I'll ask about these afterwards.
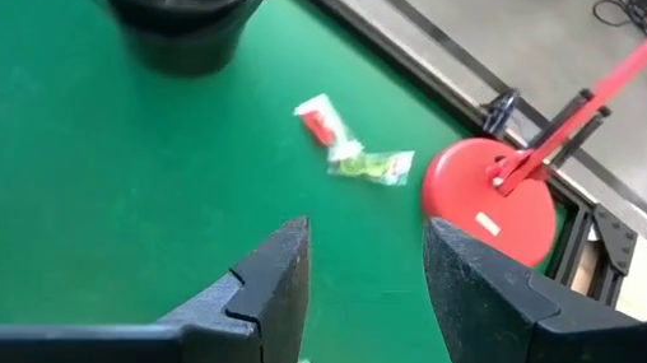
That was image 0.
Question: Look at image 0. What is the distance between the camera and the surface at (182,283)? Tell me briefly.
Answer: 0.334 metres or so.

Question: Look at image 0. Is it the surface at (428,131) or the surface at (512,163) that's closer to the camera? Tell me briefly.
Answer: The surface at (512,163), it seems.

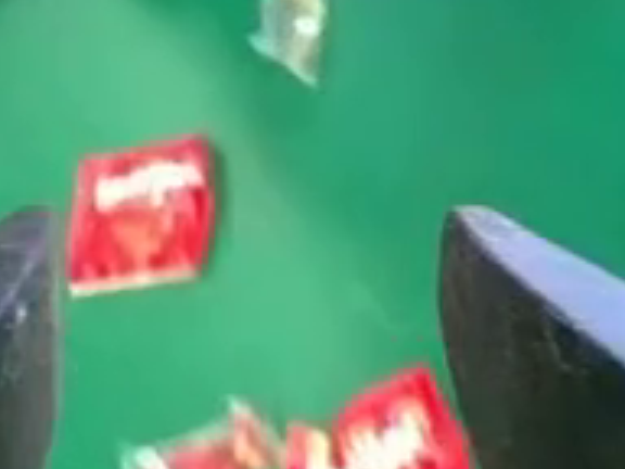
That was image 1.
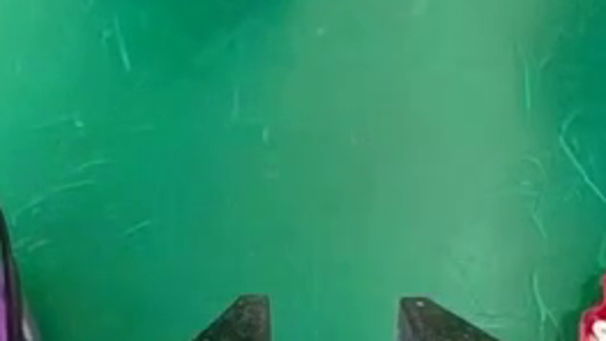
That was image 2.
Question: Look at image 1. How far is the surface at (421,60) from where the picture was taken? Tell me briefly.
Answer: Somewhere near 0.515 metres.

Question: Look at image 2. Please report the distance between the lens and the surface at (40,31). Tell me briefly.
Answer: I'd say 0.325 metres.

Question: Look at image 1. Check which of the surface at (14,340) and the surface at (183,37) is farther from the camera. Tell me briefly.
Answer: The surface at (183,37).

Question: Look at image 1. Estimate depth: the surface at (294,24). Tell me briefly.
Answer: Looks like 0.530 metres.

